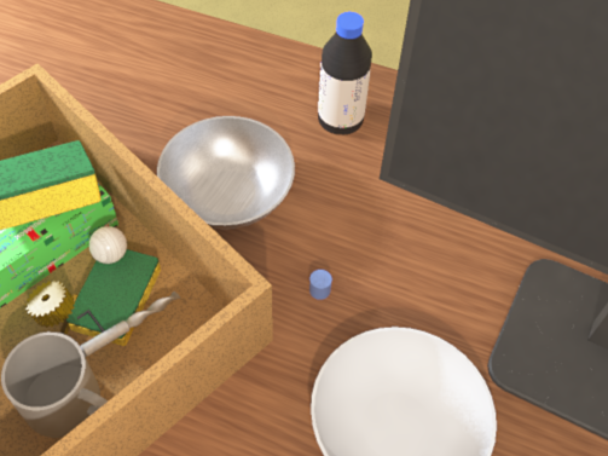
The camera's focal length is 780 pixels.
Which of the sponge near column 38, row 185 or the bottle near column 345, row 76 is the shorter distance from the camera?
the sponge
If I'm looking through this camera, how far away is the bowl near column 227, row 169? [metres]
0.947 m
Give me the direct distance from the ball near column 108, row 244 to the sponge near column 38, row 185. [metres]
0.096 m
